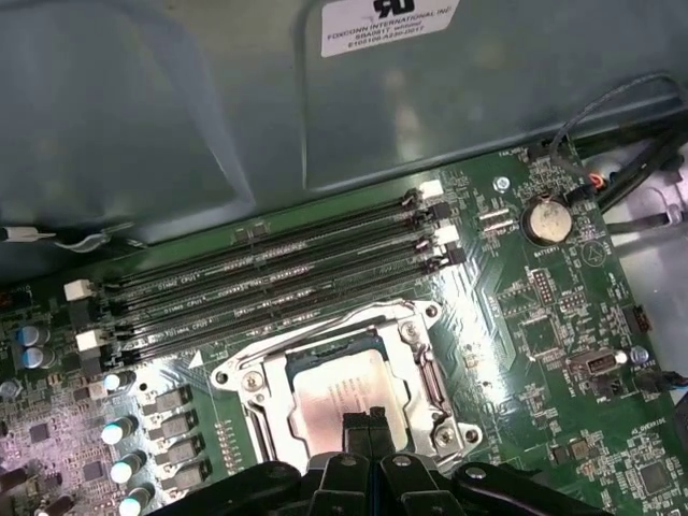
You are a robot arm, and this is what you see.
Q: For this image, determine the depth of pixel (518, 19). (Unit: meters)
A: ~0.102 meters.
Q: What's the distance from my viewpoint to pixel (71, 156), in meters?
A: ~0.106 meters.
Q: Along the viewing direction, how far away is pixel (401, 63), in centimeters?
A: ~10.6 centimeters.
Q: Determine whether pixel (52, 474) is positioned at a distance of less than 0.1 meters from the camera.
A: No.
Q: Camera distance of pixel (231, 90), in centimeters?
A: ~9.6 centimeters.
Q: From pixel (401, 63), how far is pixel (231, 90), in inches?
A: ~1.7 inches.
